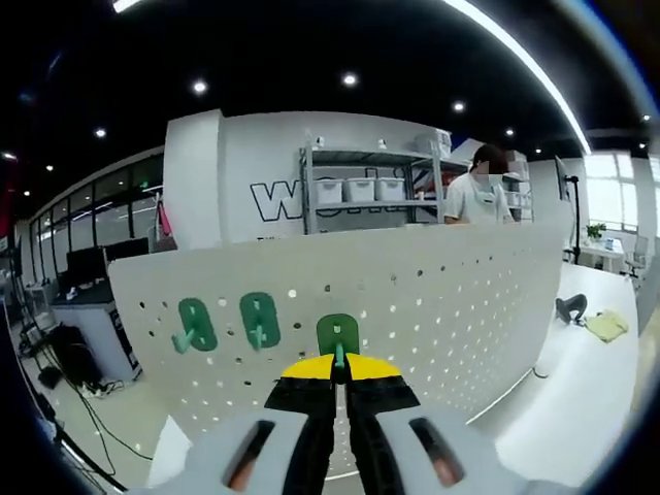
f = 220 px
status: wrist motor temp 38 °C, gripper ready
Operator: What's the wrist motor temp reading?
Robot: 38 °C
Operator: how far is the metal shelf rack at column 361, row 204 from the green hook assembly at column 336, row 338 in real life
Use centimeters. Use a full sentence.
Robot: Between the green hook assembly at column 336, row 338 and the metal shelf rack at column 361, row 204, the distance is 203.2 cm.
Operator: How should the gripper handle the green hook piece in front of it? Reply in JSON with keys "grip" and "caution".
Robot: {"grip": "close gently on the protruding peg, keeping the jaws centred on it", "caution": "avoid twisting or levering it against the board"}
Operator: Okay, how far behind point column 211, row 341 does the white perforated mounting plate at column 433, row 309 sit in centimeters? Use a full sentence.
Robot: Subtracting the depth of point column 211, row 341 from that of the white perforated mounting plate at column 433, row 309 gives 4.4 cm.
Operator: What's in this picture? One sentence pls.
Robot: A wide-angle view of a gripper at a white perforated board with green hook pieces on it, in an office-like room with shelving and a person behind the board.
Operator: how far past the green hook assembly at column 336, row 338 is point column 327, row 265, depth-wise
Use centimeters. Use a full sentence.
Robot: Seen from the camera, point column 327, row 265 lies further off than the green hook assembly at column 336, row 338 by about 2.7 cm.
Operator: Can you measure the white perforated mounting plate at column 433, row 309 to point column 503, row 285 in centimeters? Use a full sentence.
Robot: The estimated distance from point column 503, row 285 to the white perforated mounting plate at column 433, row 309 is 12.2 cm.
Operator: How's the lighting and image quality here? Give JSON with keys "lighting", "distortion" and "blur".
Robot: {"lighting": "bright indoor ceiling lights, plus windows on the right", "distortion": "strong fisheye curvature with dark corners", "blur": "gripper parts nearest the camera look soft"}
